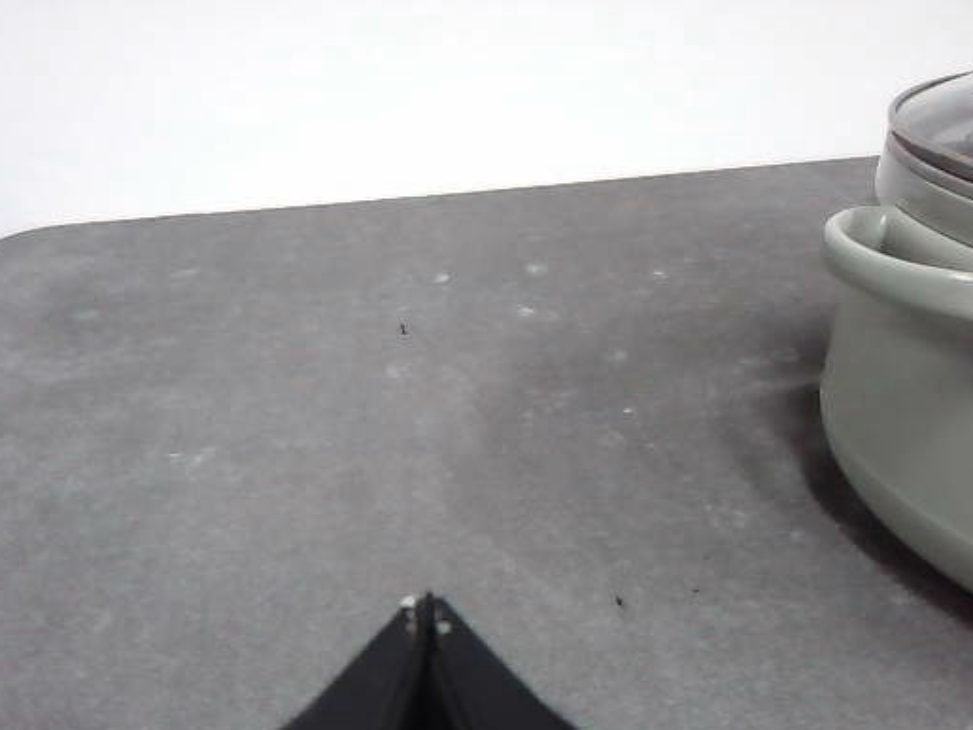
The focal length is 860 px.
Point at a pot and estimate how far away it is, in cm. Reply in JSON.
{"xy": [917, 392], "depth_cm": 26.9}
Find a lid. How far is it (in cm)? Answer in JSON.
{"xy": [955, 121], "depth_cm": 31.9}
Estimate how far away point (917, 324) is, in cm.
26.0
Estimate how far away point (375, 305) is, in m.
0.553
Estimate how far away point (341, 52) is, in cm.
69.4
